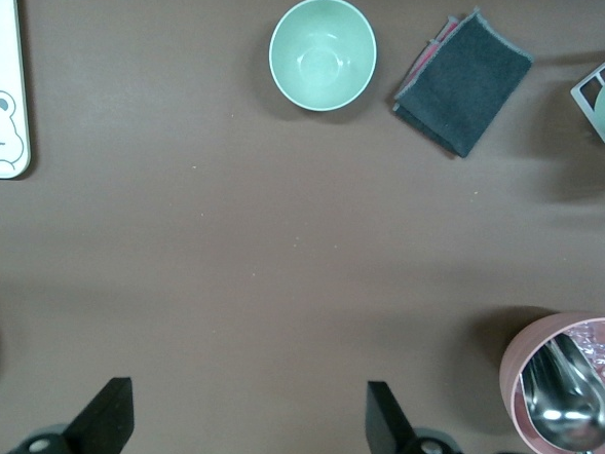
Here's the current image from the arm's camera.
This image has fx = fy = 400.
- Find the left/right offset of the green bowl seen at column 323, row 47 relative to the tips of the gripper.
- 6.8 centimetres to the right, roughly.
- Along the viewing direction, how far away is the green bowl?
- I'd estimate 48.5 centimetres.
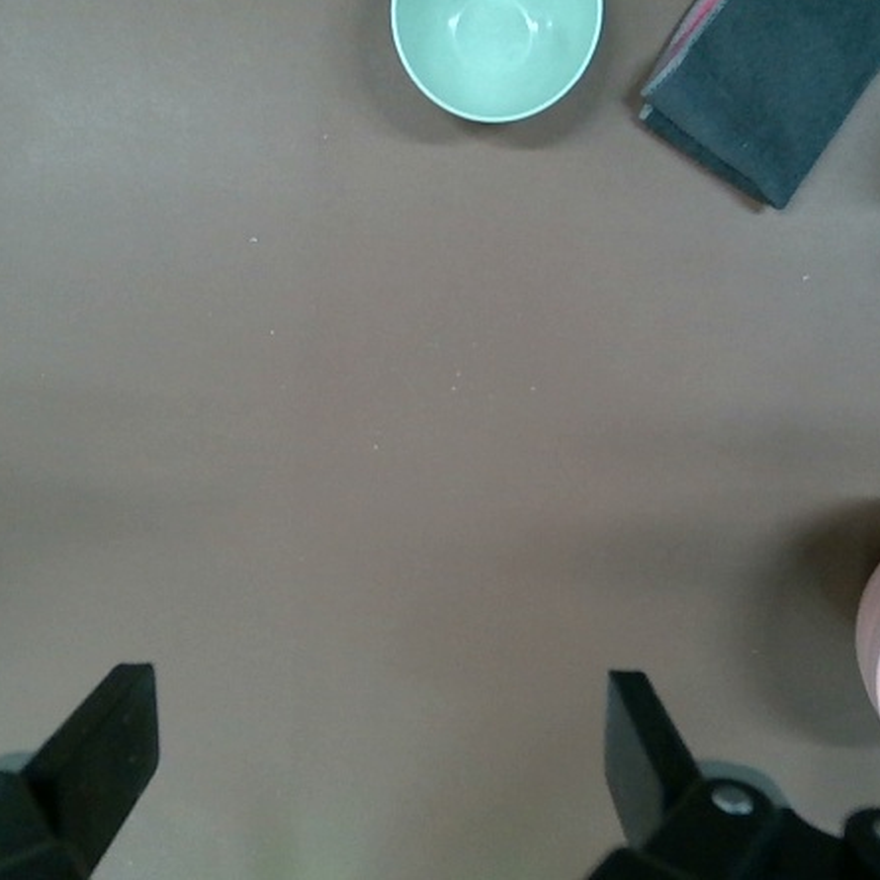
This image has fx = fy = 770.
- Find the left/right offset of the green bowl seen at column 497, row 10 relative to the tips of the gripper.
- 5.1 centimetres to the right, roughly.
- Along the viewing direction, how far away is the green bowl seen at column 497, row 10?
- I'd estimate 47.5 centimetres.
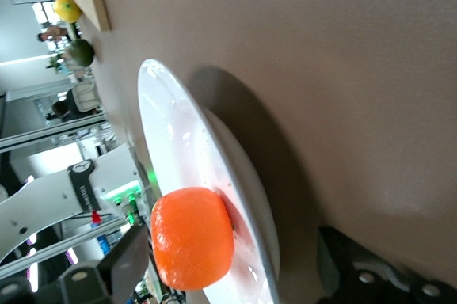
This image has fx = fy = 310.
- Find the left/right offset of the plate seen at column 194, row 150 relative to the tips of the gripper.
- 4.0 centimetres to the left, roughly.
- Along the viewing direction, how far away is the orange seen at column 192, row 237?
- I'd estimate 20.8 centimetres.
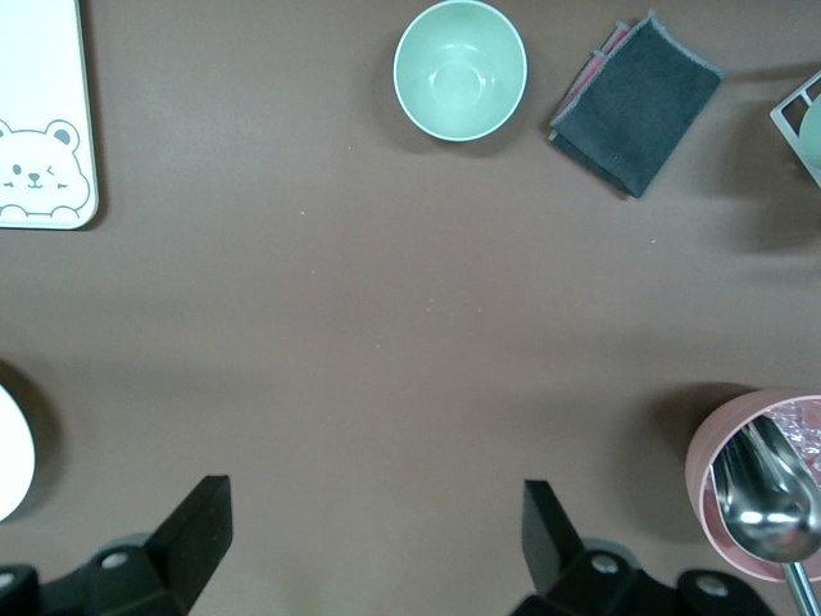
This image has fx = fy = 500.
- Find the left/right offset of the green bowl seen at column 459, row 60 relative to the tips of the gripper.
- 5.9 centimetres to the right, roughly.
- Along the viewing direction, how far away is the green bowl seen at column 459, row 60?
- I'd estimate 48.6 centimetres.
